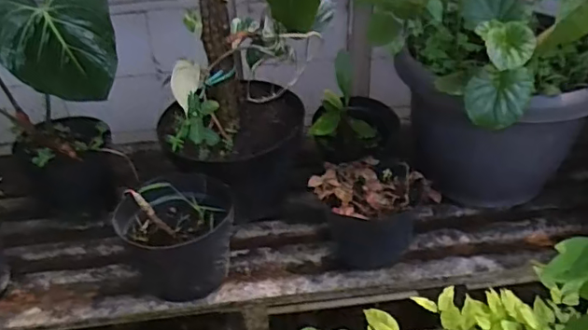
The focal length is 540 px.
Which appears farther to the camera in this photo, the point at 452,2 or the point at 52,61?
the point at 452,2

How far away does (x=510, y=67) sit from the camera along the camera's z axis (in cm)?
75.6

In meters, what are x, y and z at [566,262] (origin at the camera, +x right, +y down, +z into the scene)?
(0.333, 0.120, 0.662)

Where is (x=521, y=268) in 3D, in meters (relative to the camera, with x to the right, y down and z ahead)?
(0.392, 0.178, 0.932)

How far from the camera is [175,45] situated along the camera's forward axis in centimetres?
170.8

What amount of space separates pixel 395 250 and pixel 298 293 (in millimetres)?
181

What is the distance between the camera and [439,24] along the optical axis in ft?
2.875

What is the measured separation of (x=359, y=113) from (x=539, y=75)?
1.109ft

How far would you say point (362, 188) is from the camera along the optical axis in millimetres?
929

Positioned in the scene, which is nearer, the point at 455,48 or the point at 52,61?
the point at 52,61

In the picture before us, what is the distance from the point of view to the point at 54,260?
3.286ft

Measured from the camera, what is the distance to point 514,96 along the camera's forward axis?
0.793 m

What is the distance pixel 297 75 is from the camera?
105.4cm

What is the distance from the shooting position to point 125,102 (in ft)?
6.217

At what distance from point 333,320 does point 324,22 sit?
3.709ft

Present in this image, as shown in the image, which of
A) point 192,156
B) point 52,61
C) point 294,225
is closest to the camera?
point 52,61

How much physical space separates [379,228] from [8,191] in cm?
70.9

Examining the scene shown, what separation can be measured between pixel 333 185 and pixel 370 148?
0.761 feet

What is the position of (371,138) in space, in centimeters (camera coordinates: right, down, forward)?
(15.8, -5.4, 109.2)

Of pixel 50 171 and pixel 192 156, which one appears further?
pixel 50 171

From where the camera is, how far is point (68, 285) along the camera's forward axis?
0.965 meters

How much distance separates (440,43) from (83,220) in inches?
28.92

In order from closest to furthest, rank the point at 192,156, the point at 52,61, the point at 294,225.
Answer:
the point at 52,61 → the point at 192,156 → the point at 294,225
